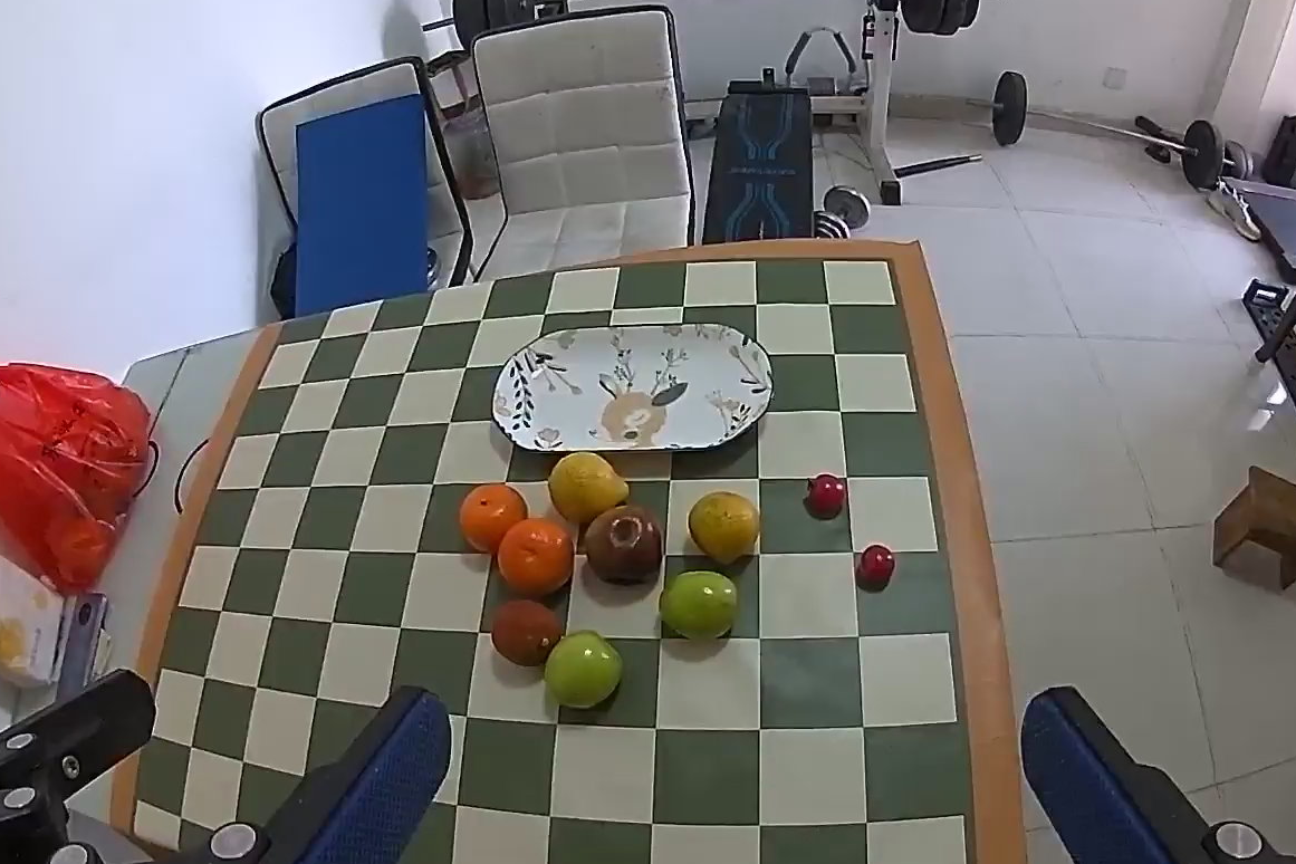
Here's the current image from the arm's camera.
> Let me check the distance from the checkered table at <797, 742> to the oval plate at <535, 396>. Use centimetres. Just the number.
42.3
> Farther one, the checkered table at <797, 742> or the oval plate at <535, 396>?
oval plate
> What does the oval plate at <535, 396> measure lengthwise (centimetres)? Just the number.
28.2
